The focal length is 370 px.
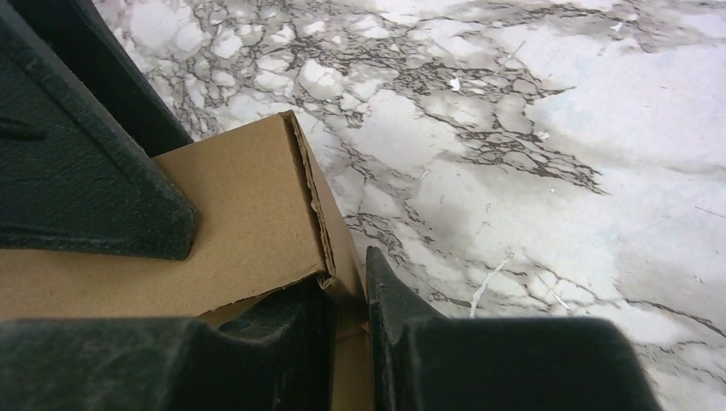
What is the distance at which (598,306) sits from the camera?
14.3cm

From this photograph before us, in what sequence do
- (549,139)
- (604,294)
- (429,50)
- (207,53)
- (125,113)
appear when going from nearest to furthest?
(125,113) < (604,294) < (549,139) < (429,50) < (207,53)

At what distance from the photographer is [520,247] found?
160 millimetres

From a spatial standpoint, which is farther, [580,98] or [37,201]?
[580,98]

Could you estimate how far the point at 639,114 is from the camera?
169 millimetres

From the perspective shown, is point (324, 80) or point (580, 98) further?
point (324, 80)

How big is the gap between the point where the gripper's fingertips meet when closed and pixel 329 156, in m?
0.076

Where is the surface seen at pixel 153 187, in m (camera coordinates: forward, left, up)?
(0.081, 0.046, 0.004)

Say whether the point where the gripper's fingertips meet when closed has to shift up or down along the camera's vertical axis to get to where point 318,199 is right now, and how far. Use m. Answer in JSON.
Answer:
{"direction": "up", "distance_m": 0.021}

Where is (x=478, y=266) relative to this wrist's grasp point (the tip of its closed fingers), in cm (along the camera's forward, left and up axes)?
(1.2, -5.4, -0.7)

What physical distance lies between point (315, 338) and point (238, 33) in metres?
0.260

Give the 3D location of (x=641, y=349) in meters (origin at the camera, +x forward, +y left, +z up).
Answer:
(0.134, -0.101, -0.052)

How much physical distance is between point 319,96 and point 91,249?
0.169 metres

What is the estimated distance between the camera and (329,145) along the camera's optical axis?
0.210 metres

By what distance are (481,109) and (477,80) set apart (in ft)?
0.065

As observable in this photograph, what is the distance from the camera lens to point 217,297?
3.29 inches

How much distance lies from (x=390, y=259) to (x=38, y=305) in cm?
12.4

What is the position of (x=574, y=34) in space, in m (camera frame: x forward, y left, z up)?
(0.196, -0.112, 0.092)

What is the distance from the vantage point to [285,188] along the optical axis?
93mm

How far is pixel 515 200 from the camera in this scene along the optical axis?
0.169 meters

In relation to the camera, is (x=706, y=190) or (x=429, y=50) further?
(x=429, y=50)

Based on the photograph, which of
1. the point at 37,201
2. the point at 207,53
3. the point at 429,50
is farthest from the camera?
the point at 207,53

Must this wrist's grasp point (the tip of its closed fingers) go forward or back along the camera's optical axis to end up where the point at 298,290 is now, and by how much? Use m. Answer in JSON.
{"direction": "back", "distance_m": 0.054}

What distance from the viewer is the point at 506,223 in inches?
6.51

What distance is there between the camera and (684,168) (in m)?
0.155

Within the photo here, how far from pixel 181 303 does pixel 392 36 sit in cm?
20.3

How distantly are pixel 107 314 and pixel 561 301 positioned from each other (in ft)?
0.500
